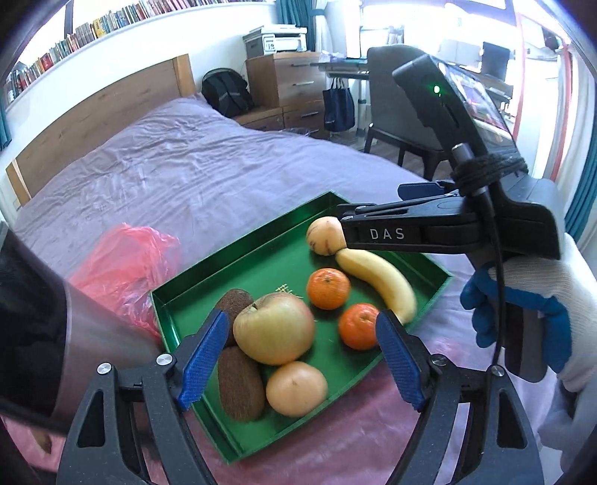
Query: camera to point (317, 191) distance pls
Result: Around 391 mm.
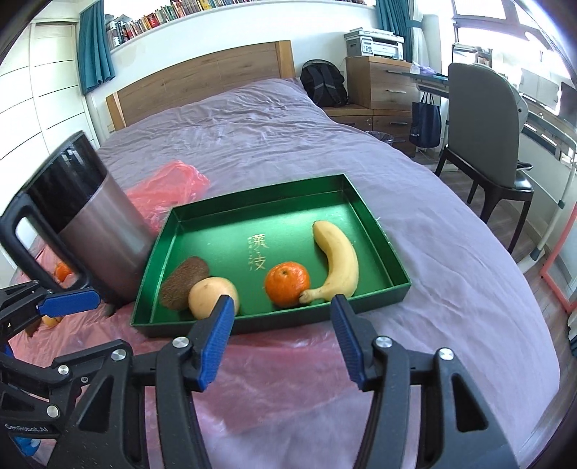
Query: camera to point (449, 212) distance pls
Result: Around 279 mm.
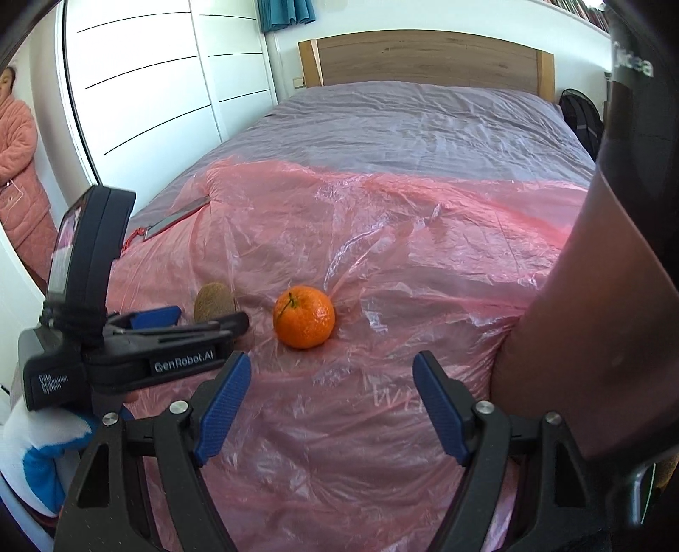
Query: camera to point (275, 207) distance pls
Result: Around 312 mm.
